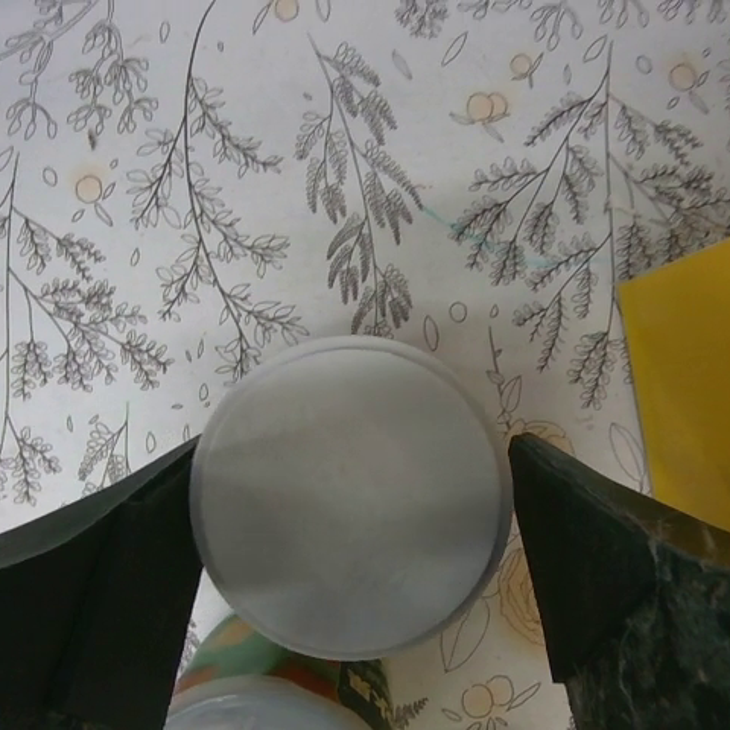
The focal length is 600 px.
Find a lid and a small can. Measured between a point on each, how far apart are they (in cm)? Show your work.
Lid: pixel (352, 482), depth ~ 11.6 cm
Small can: pixel (244, 683), depth ~ 12.6 cm
Difference in the image plane ~ 5.1 cm
Depth difference = 12.6 - 11.6 = 1.0 cm
Straight-line distance = sqrt(difference in the image plane**2 + depth difference**2) = sqrt(5.1**2 + 1.0**2) = 5.2 cm
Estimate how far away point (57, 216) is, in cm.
19.5
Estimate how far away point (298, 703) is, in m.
0.124
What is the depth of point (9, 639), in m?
0.064
